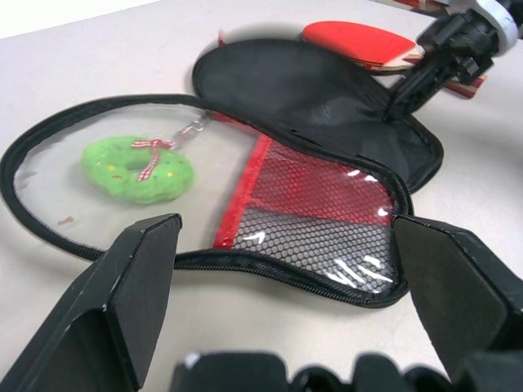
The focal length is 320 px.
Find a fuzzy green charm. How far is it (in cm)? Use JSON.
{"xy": [136, 169], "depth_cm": 21.9}
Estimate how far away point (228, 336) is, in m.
0.172
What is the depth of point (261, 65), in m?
0.369
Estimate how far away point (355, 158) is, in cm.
24.8
